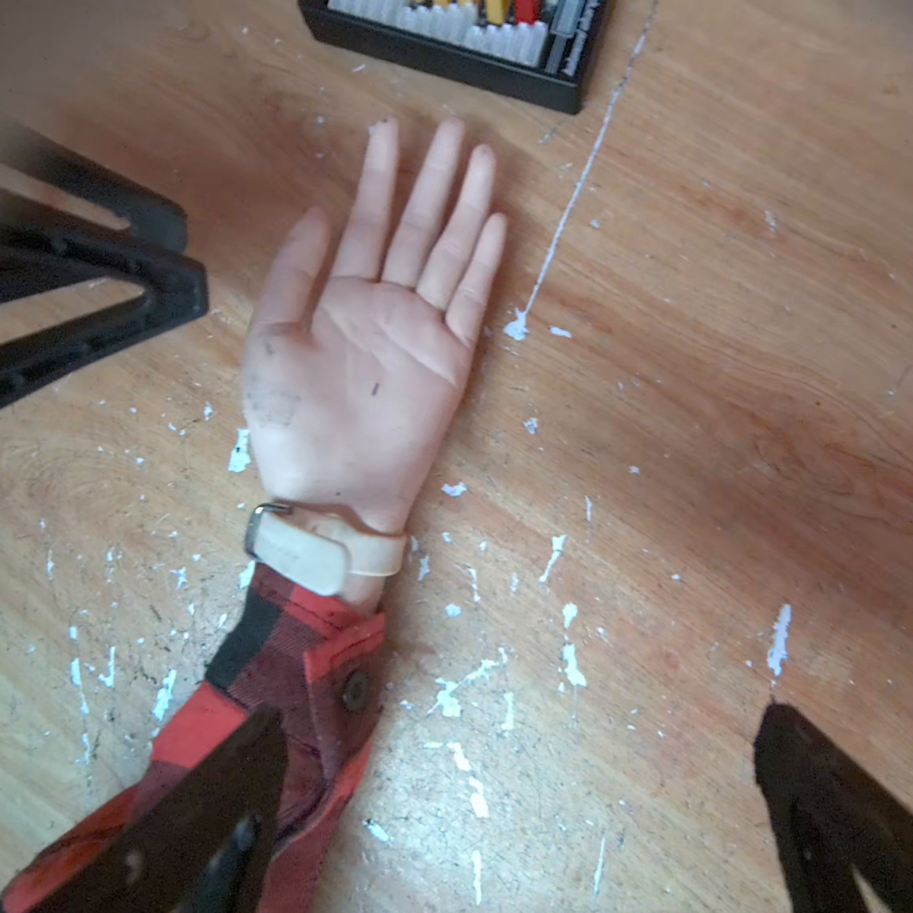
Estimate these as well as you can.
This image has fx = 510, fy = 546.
**Question:** Check whether the watch located at [326, 549] sits less than 80 millimetres away from the jaw tips. Write 1 for yes and 0 for no.
**Answer:** 0

